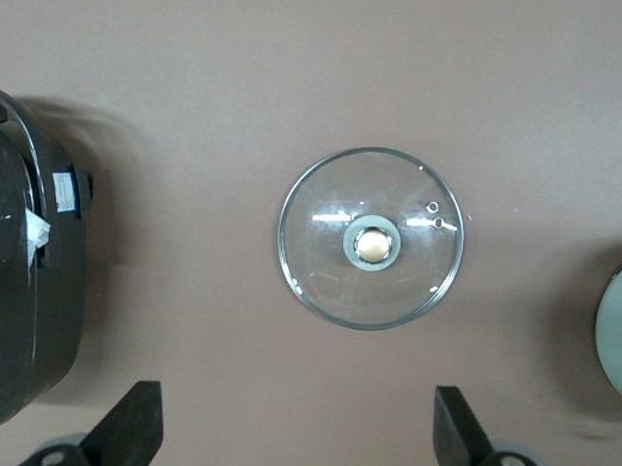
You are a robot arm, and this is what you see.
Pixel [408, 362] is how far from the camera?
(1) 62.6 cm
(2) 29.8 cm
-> (1) 62.6 cm
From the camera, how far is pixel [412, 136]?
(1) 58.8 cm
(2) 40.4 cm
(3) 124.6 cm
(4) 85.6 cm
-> (1) 58.8 cm
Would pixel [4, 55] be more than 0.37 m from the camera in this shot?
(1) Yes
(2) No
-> (1) Yes
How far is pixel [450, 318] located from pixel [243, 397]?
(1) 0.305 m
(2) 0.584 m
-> (1) 0.305 m
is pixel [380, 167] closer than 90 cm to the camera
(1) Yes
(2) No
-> (1) Yes
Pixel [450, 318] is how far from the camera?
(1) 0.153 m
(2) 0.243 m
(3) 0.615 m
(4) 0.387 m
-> (3) 0.615 m
